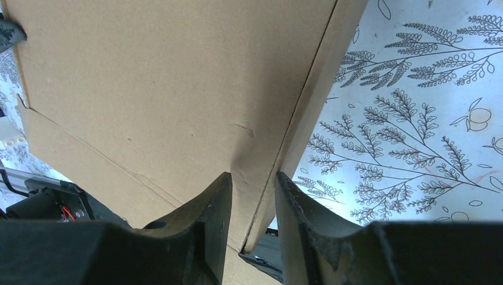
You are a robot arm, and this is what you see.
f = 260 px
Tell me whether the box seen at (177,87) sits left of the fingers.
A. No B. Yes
B
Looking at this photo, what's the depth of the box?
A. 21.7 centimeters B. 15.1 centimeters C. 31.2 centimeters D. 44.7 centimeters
B
